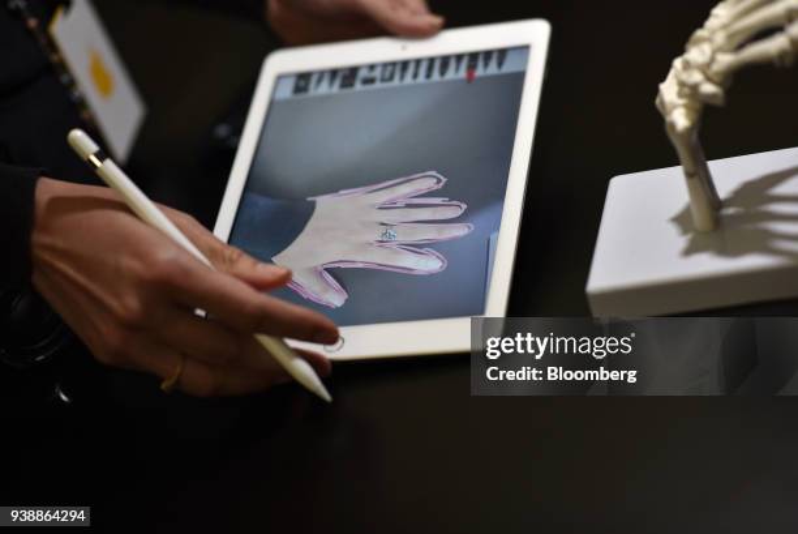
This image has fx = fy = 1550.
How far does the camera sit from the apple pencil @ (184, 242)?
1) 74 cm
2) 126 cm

1

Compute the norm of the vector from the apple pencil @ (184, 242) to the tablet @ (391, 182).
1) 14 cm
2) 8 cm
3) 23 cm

1

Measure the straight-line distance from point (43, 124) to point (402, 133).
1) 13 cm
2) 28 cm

2

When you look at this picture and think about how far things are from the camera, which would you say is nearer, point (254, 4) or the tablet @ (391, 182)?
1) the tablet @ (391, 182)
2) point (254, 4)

1

